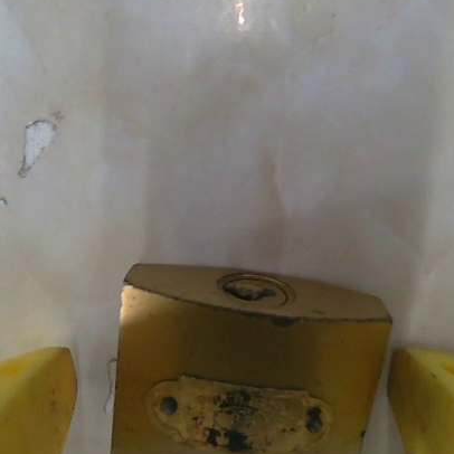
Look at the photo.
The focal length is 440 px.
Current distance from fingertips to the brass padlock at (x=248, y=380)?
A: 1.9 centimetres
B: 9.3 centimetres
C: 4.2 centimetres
A
